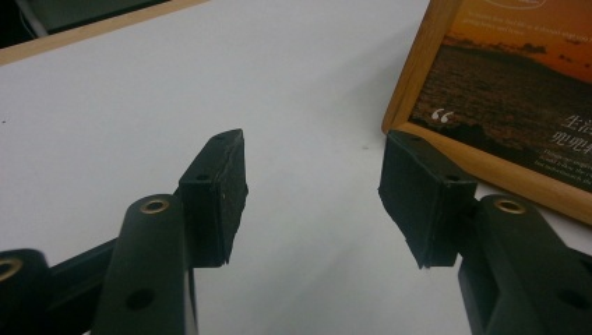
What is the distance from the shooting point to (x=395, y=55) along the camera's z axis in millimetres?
296

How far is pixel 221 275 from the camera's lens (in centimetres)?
14.6

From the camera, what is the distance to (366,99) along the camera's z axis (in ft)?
0.80

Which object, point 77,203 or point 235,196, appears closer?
point 235,196

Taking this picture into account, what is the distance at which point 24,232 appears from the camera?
16.1 cm

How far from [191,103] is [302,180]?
4.62 inches

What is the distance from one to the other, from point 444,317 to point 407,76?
132 mm

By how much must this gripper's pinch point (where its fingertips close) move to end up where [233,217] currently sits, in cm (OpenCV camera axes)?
(-2.4, 2.0, -1.5)

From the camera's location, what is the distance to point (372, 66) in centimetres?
28.0

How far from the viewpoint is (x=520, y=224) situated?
0.07 metres

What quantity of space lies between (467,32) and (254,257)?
163 millimetres

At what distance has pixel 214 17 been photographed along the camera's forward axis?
35.7cm

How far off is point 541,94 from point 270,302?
172mm

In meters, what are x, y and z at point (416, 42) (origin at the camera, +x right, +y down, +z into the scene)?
(0.070, -0.073, 0.175)

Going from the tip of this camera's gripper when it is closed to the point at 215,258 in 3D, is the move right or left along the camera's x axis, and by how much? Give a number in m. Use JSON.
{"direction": "left", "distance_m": 0.027}

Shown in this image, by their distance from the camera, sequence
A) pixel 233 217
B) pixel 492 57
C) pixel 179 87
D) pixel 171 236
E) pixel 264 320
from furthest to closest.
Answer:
1. pixel 179 87
2. pixel 492 57
3. pixel 264 320
4. pixel 233 217
5. pixel 171 236

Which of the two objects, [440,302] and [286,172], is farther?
[286,172]

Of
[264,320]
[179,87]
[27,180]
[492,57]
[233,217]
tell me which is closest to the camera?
[233,217]

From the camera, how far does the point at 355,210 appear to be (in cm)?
17.2

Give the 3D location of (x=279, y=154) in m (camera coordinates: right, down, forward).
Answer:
(-0.011, -0.009, 0.201)

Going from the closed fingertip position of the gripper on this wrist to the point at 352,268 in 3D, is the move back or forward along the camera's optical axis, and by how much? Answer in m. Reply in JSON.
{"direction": "forward", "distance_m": 0.041}

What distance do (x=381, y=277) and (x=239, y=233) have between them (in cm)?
7.5

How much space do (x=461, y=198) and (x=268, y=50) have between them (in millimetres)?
266

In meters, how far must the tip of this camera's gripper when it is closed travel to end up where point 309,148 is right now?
0.10

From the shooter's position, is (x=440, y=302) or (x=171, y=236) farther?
(x=440, y=302)

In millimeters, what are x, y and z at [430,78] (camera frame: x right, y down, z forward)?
(80, -53, 179)

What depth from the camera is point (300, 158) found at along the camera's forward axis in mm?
199
